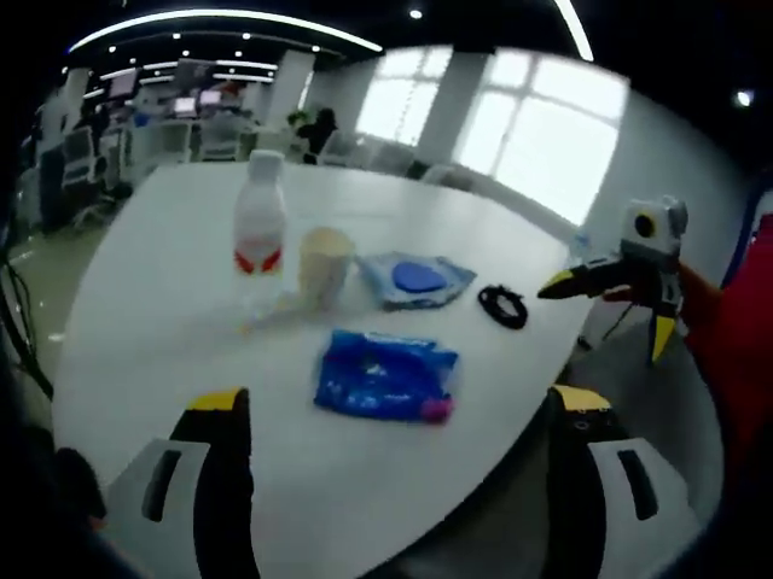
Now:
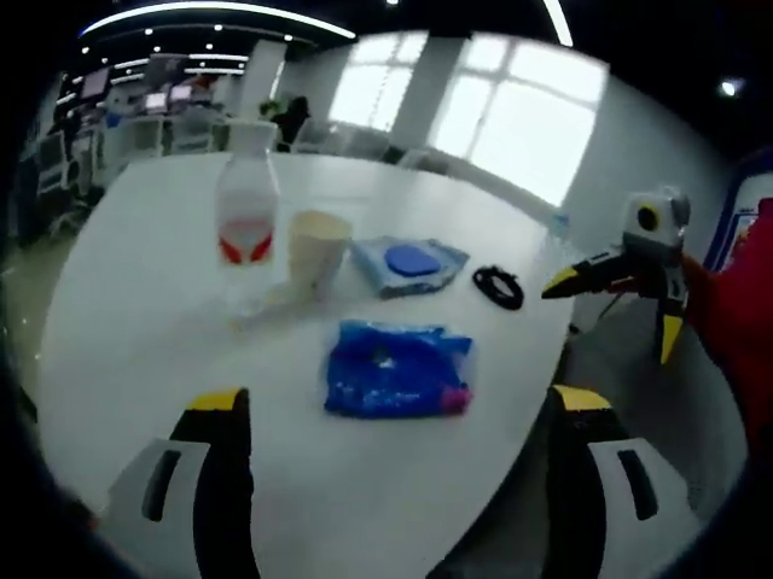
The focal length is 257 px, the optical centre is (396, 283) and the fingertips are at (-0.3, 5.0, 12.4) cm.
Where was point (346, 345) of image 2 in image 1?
[337, 352]
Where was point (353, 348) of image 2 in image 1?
[343, 354]
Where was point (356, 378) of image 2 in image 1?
[346, 381]
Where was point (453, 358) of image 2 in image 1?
[439, 371]
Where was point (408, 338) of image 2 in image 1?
[396, 349]
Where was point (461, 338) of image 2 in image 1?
[450, 353]
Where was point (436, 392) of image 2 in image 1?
[417, 402]
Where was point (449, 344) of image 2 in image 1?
[437, 357]
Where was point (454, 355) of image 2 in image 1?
[440, 368]
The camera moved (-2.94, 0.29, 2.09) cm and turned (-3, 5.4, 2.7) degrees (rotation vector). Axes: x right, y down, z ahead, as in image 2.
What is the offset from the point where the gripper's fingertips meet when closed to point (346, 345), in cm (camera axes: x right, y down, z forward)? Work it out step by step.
Same point in image 1: (337, 352)
Lens distortion: small
Without the rotation = (337, 352) rotated by (3, -5.4, -2.7) degrees = (315, 343)
Shift in x = 315 - 346 = -31 px
Pixels from centre = 315 - 396 = -81 px
Depth = (focal length * move right - pixels from centre * move ahead) / shift = (257 * (-2.94) - (-81) * 2.09) / (-31) = (-755.58 - (-169.29)) / (-31) = -586.29 / (-31) = 18.9 cm
Right of the camera: about -3.8 cm
Down from the camera: about 4.8 cm
From the fingertips = (right, down, depth) - fingertips = (-3.8, 4.8, 18.9) - (-0.3, 5.0, 12.4) = (-3.5, -0.2, 6.5) cm
Between the fingers? no
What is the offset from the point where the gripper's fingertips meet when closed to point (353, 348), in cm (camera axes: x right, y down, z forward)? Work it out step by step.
Same point in image 1: (343, 354)
Lens distortion: small
Without the rotation = (343, 354) rotated by (3, -5.4, -2.7) degrees = (321, 344)
Shift in x = 321 - 353 = -32 px
Pixels from centre = 321 - 396 = -75 px
Depth = (focal length * move right - pixels from centre * move ahead) / shift = (257 * (-2.94) - (-75) * 2.09) / (-32) = (-755.58 - (-156.75)) / (-32) = -598.83 / (-32) = 18.7 cm
Right of the camera: about -3.3 cm
Down from the camera: about 4.9 cm
From the fingertips = (right, down, depth) - fingertips = (-3.3, 4.9, 18.7) - (-0.3, 5.0, 12.4) = (-3.0, -0.1, 6.3) cm
Between the fingers? no
